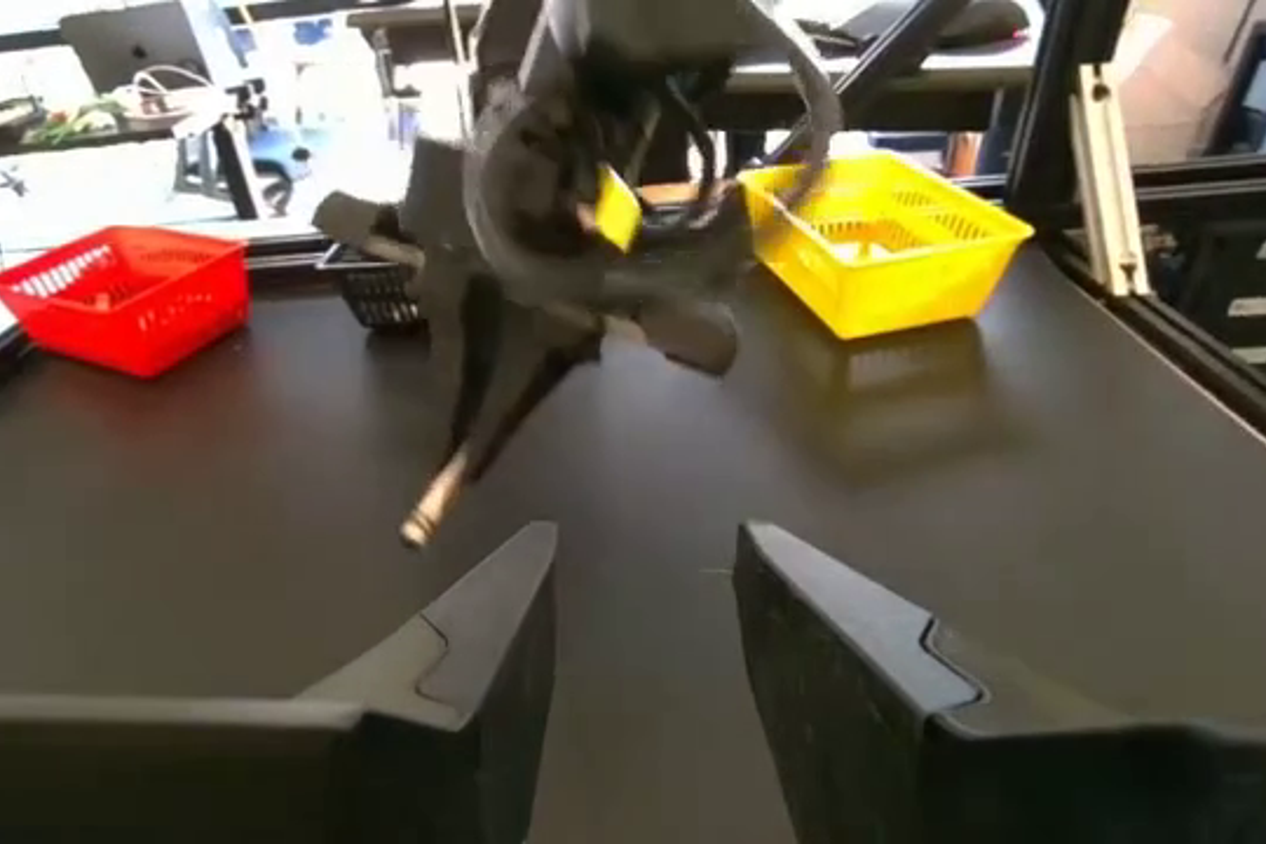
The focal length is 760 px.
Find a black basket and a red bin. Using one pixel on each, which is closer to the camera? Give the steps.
Black basket: pixel (369, 280), depth: about 48.2 cm
Red bin: pixel (97, 284), depth: about 58.5 cm
Compare the depths: 48.2 < 58.5
Answer: black basket
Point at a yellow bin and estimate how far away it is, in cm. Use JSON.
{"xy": [885, 282], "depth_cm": 40.7}
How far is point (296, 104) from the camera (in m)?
2.311
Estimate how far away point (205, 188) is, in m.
2.678
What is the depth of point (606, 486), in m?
0.356
